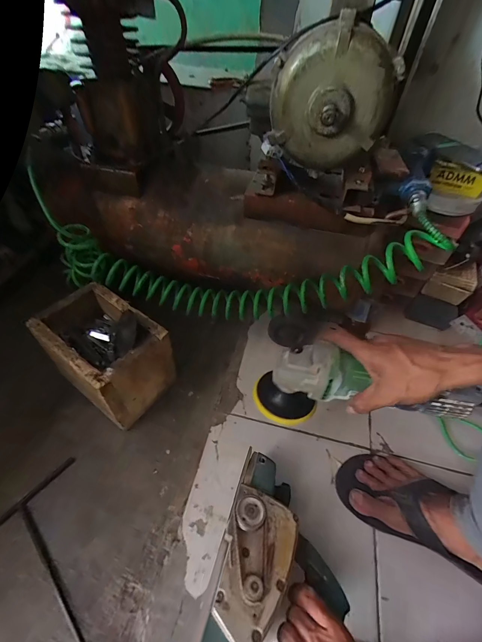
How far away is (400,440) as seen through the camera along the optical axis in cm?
54.2

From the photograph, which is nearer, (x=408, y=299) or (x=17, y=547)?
(x=17, y=547)

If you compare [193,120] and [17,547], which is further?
[193,120]

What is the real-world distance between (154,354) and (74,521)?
282mm

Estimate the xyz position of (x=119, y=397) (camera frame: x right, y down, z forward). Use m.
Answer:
(-0.196, 0.122, 0.463)

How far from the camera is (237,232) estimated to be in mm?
508

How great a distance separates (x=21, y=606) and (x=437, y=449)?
2.237 feet

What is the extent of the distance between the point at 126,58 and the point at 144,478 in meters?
0.685

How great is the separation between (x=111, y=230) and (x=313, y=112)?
1.355 ft

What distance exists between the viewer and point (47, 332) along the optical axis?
0.466 m

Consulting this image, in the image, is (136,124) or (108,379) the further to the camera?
(136,124)

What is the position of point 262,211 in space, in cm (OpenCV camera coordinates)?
(3.8, -19.0, 49.8)

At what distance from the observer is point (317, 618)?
1.001ft

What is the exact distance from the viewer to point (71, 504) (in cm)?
45.8

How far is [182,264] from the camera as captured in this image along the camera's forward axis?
0.571m

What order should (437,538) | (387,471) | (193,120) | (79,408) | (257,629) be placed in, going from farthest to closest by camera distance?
(193,120), (79,408), (387,471), (437,538), (257,629)

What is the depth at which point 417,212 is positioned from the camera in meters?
0.397

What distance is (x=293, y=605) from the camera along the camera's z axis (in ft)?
1.062

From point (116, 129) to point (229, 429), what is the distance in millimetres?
566

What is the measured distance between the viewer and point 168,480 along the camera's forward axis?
490mm

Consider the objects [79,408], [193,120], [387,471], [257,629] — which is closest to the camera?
[257,629]

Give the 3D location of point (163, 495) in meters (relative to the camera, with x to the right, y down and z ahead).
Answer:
(-0.127, 0.289, 0.478)

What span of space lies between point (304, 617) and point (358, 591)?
16.2 cm
